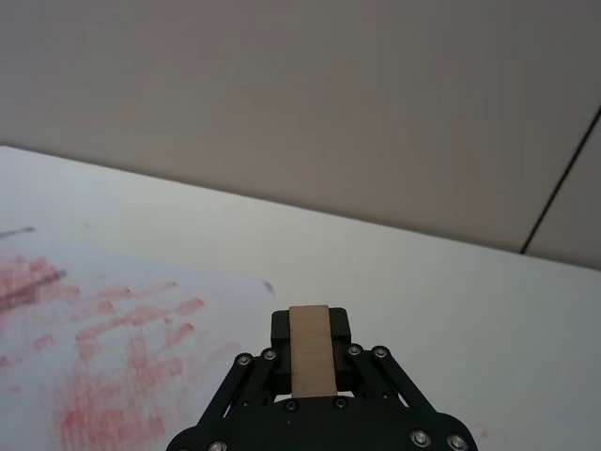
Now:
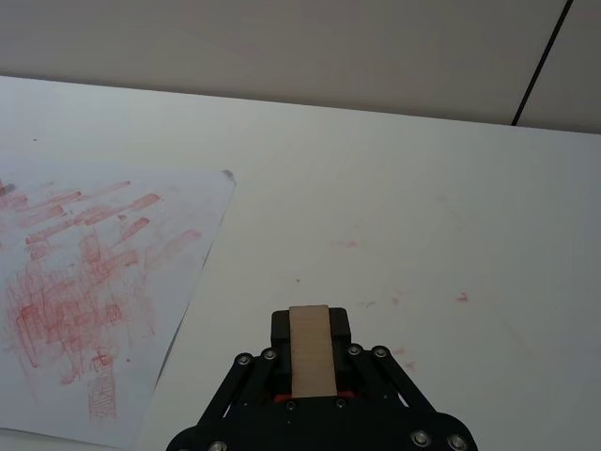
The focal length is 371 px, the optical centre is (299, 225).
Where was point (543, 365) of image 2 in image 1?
out of view
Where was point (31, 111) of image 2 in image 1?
[88, 199]
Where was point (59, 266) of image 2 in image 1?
[106, 368]
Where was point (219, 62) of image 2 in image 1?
[265, 175]
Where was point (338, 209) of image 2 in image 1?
[371, 333]
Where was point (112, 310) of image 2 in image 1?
[155, 423]
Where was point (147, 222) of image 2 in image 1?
[192, 329]
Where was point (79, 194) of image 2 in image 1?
[128, 291]
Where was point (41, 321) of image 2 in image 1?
[86, 430]
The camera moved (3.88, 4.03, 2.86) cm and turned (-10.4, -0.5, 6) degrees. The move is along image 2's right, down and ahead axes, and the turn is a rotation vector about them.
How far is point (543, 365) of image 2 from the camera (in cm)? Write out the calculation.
Same point in image 1: out of view, so can't triangulate
Estimated depth ~ 20.8 cm
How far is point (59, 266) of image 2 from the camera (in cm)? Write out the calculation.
Same point in image 1: (106, 368)
Lens distortion: small
Without the rotation = (106, 368) rotated by (10.4, 0.5, -6) degrees = (132, 312)
Disparity in x = 132 - 59 = 73 px
Pixels from centre = 132 - 299 = -167 px
Depth = (focal length * move right - pixels from centre * move ahead) / disparity = (371 * 3.88 - (-167) * 2.86) / 73 = (1439.48 - (-477.62)) / 73 = 1917.1 / 73 = 26.3 cm
